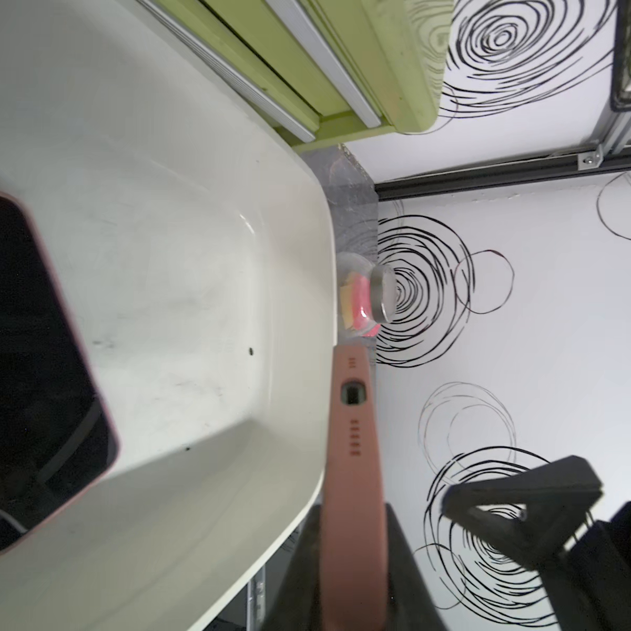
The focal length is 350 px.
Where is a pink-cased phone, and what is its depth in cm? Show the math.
Position in the image: (354, 522)
Edges: (323, 487), (382, 487)
Span in the image = 382 - 323 = 59 px
True span ≈ 1.2 cm
Distance from the camera = focal length * true span / span in the image = 350 * 1.2 / 59 = 7.1 cm
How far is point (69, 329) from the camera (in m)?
0.189
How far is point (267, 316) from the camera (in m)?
0.360
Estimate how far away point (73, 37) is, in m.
0.155
